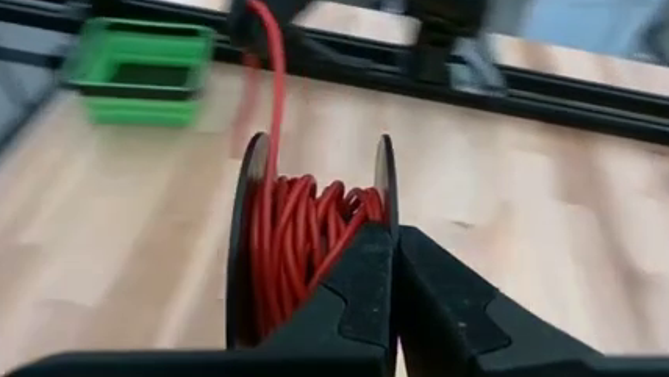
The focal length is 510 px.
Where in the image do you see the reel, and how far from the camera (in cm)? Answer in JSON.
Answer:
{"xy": [311, 233], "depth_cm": 12.2}

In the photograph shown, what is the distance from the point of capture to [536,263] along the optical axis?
42.1cm

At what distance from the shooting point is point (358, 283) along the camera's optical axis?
0.08 m

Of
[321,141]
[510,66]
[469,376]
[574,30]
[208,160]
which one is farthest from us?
[574,30]

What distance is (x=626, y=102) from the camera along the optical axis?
1.902 ft

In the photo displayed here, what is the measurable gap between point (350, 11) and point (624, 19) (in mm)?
1228

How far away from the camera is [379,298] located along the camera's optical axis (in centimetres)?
7.2

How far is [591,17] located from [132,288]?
157.8 cm

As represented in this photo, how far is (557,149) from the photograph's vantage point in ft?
1.73

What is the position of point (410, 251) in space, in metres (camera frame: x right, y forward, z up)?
(0.014, 0.091, -0.011)

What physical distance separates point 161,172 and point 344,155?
16.4 cm

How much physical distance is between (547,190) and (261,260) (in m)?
0.42

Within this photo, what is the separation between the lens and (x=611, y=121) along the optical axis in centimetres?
55.1

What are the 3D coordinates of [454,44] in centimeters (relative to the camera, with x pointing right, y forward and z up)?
(12.5, 51.9, 15.1)

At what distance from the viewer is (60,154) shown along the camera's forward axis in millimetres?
436

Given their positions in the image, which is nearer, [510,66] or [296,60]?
[296,60]

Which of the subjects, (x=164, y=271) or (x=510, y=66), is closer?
(x=164, y=271)

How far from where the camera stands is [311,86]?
0.55 m
